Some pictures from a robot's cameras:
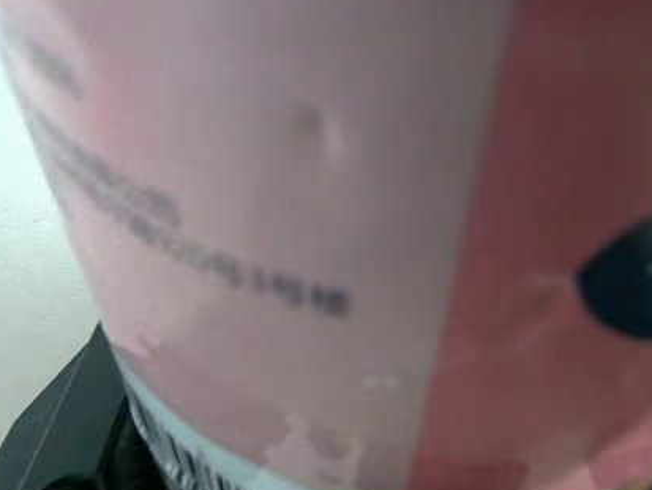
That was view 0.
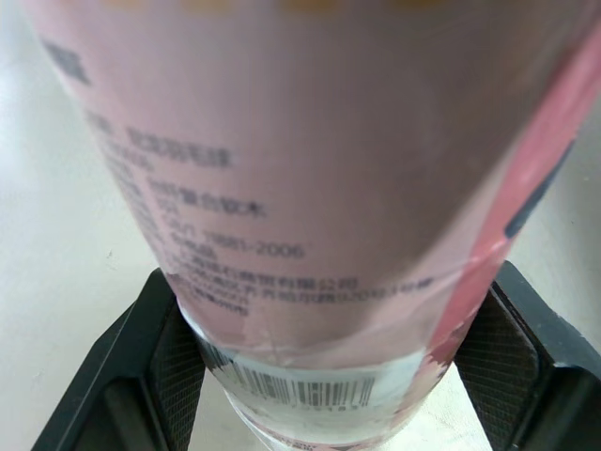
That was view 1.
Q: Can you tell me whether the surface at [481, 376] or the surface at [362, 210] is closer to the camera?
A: the surface at [362, 210]
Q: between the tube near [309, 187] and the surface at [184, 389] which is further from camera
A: the surface at [184, 389]
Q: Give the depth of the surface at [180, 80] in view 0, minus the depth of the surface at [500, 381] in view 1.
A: -2.4 cm
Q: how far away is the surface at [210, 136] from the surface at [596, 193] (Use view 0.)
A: 2.7 cm
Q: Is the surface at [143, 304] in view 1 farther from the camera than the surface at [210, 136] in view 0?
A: yes
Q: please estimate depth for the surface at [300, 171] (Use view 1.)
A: 3.9 cm
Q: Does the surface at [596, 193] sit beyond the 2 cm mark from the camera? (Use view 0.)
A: yes
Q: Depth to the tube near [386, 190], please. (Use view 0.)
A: 4.2 cm
